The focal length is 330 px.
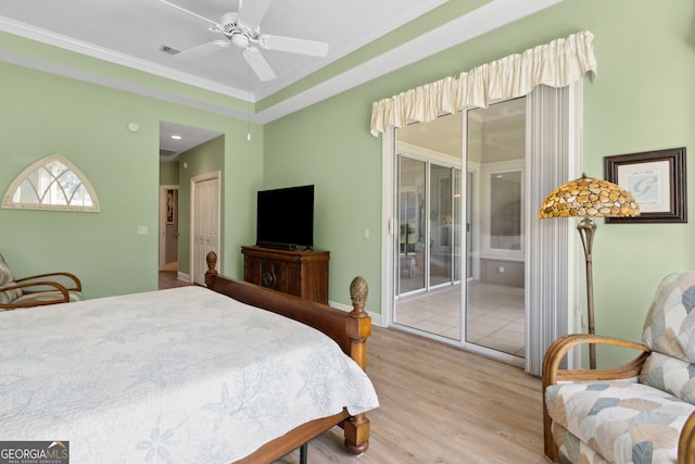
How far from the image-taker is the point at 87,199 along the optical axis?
4027 mm

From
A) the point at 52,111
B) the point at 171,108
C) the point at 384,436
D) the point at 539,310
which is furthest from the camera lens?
the point at 171,108

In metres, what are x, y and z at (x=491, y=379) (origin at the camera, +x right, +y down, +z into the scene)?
(1.14, 1.17, 2.60)

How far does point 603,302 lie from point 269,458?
249cm

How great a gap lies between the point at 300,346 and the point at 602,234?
2.34 m

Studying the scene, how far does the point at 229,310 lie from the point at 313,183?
3004 millimetres

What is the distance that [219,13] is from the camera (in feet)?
10.3

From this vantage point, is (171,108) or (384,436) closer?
(384,436)

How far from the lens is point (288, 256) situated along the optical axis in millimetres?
4293

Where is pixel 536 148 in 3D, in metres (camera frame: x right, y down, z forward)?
(1.53, -0.67, 2.65)

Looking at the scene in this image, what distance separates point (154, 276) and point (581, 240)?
4.92 metres

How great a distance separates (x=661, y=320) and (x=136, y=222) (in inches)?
207

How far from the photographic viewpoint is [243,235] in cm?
556

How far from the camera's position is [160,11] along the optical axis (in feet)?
10.1

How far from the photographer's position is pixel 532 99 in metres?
2.69

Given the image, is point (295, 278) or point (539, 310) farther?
point (295, 278)

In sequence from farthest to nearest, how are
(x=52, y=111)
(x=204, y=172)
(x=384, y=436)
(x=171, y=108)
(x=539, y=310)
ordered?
(x=204, y=172) > (x=171, y=108) > (x=52, y=111) > (x=539, y=310) > (x=384, y=436)

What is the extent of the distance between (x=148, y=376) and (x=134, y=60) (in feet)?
13.9

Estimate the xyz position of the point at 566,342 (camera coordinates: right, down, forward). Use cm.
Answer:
(110, 55, 165)

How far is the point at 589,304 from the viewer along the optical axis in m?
2.15

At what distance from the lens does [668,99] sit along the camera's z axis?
2156mm

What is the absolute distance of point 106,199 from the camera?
418 cm

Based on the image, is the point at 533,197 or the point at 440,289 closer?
the point at 533,197
